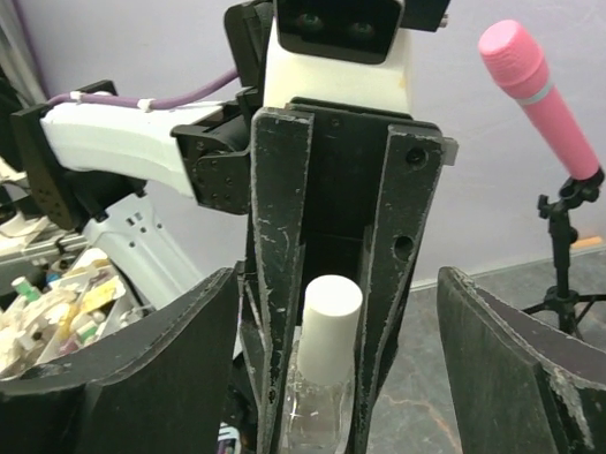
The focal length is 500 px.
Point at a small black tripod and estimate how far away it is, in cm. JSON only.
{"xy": [581, 190], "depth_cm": 51.6}
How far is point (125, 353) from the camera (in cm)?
8.3
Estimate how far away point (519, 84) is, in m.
0.42
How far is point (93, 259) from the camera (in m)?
1.00
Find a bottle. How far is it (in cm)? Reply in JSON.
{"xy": [316, 411], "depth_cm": 14.9}
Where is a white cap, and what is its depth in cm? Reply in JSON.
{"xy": [333, 294], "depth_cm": 13.7}
